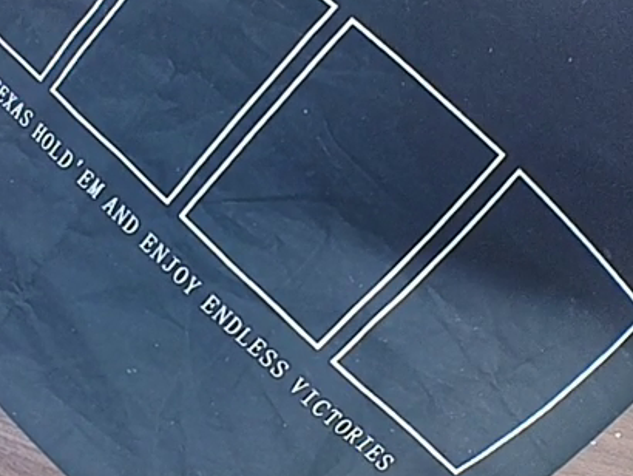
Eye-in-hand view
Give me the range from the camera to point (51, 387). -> 20.0 cm.
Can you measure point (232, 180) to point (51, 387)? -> 12.0 cm.
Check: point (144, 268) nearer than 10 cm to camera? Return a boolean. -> False
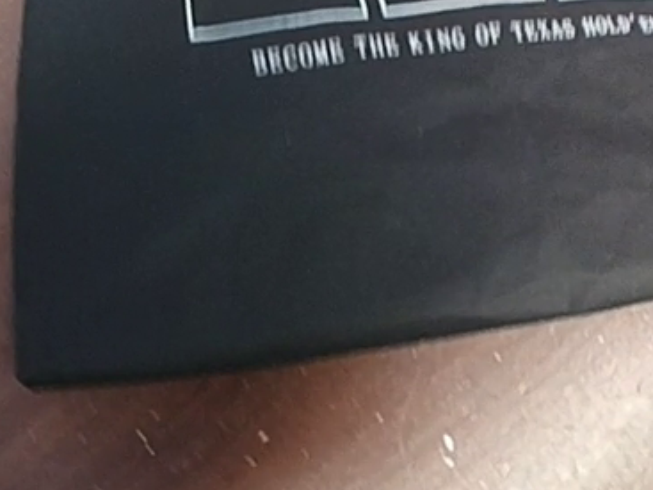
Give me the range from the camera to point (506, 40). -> 22.1 cm.
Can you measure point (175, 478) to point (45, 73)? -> 16.6 cm.
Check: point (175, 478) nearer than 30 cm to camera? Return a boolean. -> True
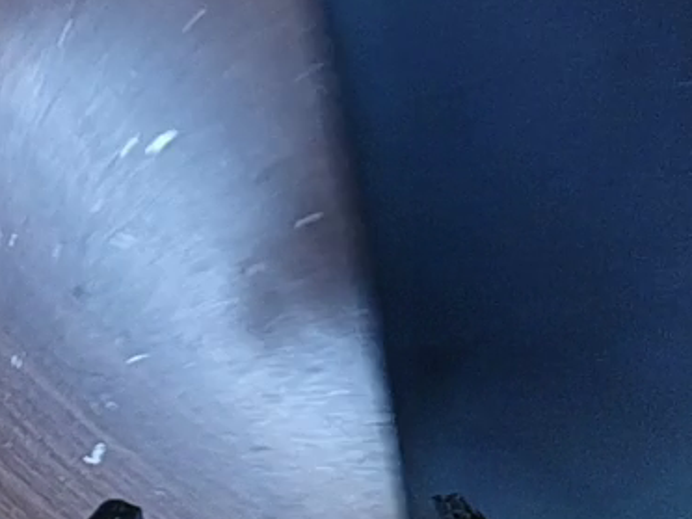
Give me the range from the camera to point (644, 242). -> 12.2 cm.
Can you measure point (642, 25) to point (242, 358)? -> 11.0 cm.
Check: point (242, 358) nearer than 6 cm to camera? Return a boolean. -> False
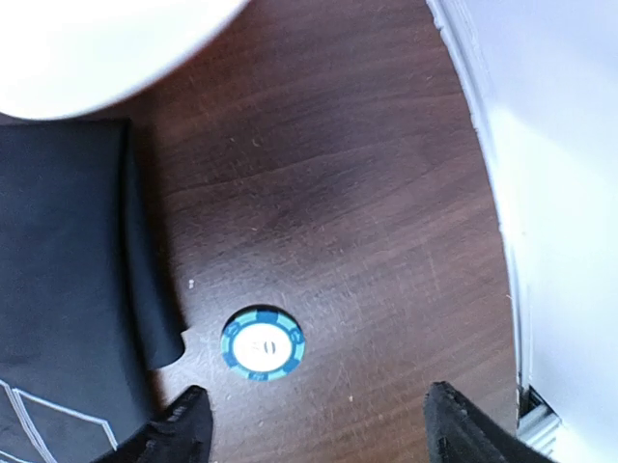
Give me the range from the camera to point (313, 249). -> 14.2 cm.
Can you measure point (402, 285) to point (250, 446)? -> 13.0 cm.
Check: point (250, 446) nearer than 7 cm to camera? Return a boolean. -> False
